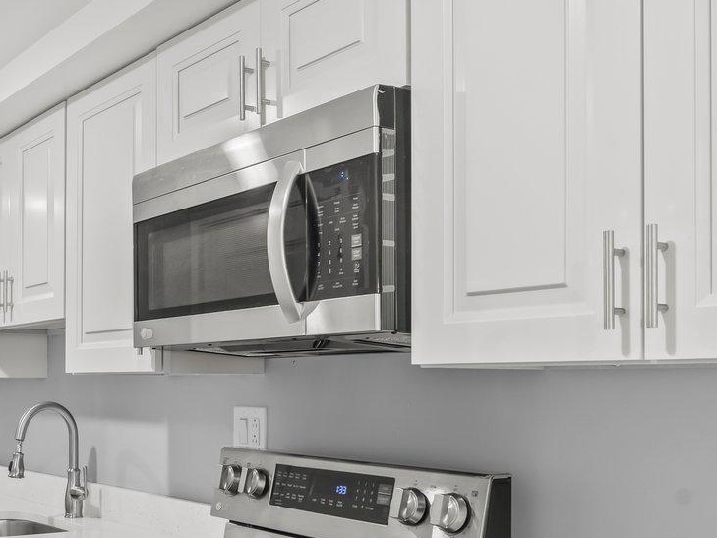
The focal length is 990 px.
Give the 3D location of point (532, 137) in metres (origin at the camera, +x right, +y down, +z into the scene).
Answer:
(0.23, -0.18, 1.57)

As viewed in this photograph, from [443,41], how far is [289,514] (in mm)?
1017

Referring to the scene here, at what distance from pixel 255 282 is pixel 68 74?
0.99 meters

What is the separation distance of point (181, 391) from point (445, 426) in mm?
919

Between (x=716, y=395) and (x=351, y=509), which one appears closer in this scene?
(x=716, y=395)

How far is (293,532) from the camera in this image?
2.12 metres

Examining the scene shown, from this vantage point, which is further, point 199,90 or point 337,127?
point 199,90

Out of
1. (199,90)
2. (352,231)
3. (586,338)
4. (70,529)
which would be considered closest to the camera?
(586,338)

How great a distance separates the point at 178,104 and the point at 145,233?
30cm

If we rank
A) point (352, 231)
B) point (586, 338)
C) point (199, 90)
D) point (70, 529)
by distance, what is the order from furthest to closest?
1. point (70, 529)
2. point (199, 90)
3. point (352, 231)
4. point (586, 338)

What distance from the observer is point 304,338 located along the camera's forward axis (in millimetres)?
1906

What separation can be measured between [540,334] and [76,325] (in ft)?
4.80

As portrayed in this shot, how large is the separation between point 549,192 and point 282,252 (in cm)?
48

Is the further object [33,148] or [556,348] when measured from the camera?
[33,148]

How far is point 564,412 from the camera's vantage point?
186cm

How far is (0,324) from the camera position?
3.00 m

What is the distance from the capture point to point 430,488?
1905 millimetres

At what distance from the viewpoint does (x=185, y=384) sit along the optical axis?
2695mm

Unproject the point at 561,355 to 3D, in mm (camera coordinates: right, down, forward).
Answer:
(270, 128, 1517)

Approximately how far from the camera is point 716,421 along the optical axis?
166 cm

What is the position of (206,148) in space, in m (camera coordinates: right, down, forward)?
(-0.33, -0.26, 2.13)

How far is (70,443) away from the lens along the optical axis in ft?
10.3

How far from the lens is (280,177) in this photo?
1.88 meters
